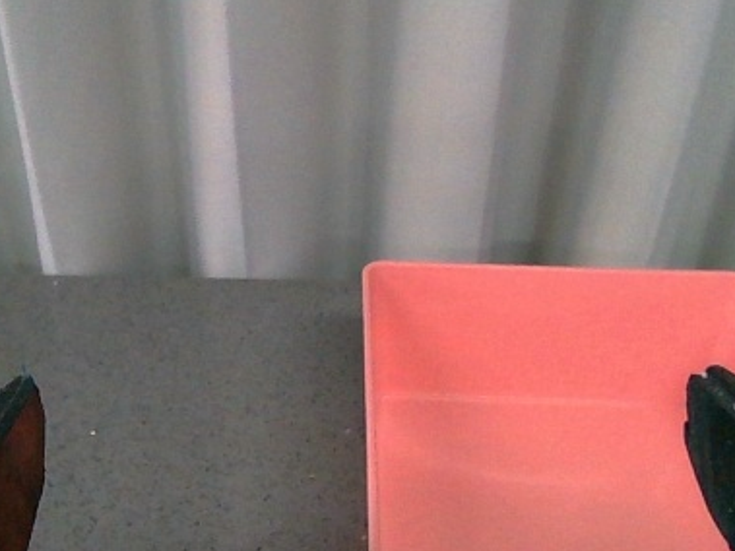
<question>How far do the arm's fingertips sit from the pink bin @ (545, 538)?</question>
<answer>Approximately 15.1 inches.</answer>
